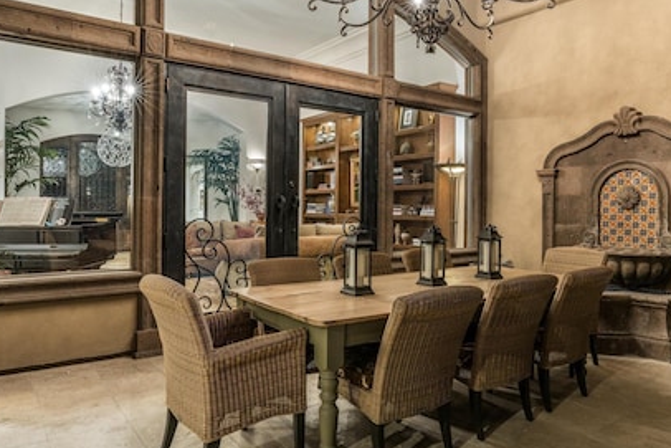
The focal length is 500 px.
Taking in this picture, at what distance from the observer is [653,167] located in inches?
183

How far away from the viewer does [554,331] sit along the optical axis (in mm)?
2875

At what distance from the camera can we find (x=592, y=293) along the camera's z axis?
2.98 m

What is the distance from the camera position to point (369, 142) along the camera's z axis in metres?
5.22

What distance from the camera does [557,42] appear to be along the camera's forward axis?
5414 millimetres

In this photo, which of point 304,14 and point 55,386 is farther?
point 304,14

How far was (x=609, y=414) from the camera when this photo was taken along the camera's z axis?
2941mm

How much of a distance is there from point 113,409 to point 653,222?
4754mm

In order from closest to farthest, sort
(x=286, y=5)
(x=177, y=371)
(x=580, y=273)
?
(x=177, y=371), (x=580, y=273), (x=286, y=5)

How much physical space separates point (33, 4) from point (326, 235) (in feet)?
10.3

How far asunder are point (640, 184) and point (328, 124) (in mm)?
3176

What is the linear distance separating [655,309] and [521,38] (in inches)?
134

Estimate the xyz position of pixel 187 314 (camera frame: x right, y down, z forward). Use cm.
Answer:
(-58, 36, 201)

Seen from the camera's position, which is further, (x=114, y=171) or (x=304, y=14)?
(x=304, y=14)

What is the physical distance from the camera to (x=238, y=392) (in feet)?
6.96

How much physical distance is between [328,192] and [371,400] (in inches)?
138

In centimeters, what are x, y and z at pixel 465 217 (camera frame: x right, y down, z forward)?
(162, -9, 619)

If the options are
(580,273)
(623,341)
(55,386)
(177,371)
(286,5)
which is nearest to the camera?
(177,371)

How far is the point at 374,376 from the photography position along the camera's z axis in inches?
88.2

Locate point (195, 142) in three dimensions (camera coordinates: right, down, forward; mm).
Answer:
(-1169, -687, 4208)

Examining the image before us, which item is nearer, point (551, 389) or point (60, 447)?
point (60, 447)

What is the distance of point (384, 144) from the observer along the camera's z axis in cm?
526

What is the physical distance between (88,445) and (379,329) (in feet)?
5.22
